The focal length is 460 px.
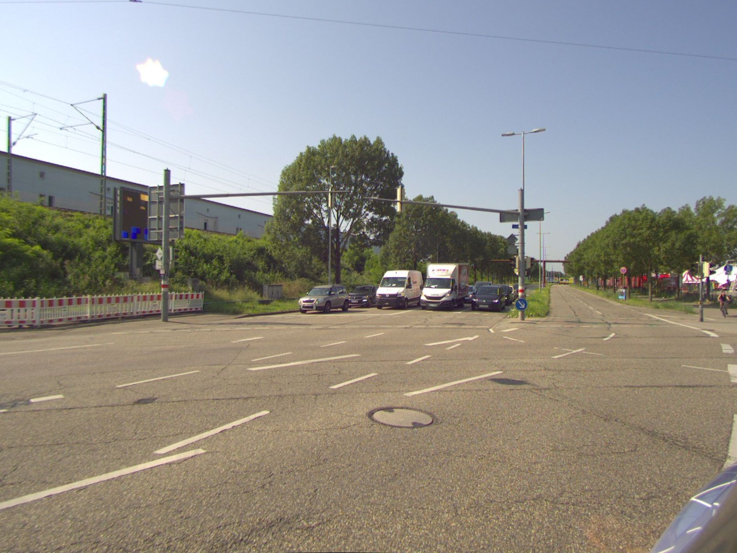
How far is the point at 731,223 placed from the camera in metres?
42.9

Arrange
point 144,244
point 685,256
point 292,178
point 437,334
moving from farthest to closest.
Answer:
1. point 685,256
2. point 292,178
3. point 144,244
4. point 437,334

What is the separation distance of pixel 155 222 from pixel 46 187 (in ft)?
144

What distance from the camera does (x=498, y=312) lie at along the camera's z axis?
91.2 feet

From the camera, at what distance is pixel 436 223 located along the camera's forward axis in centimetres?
5921

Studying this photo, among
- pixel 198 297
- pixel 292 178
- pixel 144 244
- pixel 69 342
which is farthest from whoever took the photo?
pixel 292 178

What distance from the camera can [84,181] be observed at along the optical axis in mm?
56650

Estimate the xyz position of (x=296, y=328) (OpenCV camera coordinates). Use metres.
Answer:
(-2.59, 1.80, 16.33)

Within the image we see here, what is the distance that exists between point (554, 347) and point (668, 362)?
283 cm

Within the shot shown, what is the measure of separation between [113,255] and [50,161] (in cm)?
3812

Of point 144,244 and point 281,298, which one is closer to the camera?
point 144,244

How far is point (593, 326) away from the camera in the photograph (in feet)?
64.9

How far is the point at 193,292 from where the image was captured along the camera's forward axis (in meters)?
23.2

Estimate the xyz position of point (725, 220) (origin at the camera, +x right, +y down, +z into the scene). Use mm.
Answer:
(31535, -4739, 42668)

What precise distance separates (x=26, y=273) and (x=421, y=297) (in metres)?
21.3

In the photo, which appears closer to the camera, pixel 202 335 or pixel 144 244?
pixel 202 335

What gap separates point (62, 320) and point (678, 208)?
4582 cm

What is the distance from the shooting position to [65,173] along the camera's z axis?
54.3 metres

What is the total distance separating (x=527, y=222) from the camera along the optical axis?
24064 millimetres

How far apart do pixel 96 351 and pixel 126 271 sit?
16187 mm

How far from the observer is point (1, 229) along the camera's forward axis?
61.0 ft

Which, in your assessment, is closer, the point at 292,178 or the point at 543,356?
the point at 543,356

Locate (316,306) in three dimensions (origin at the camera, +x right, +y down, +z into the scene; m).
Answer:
(-2.97, 1.61, 25.54)
